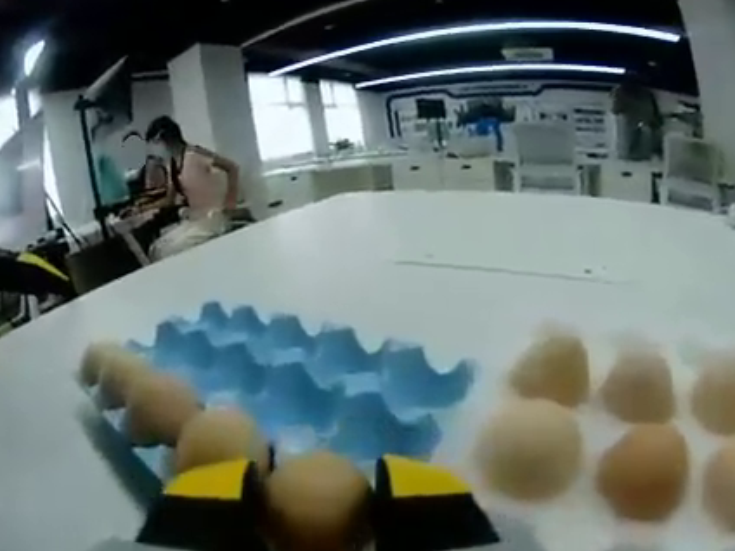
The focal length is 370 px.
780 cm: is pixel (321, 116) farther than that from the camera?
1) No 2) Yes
1

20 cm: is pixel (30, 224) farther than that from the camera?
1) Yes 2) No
1

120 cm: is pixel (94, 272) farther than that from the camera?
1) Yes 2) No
1

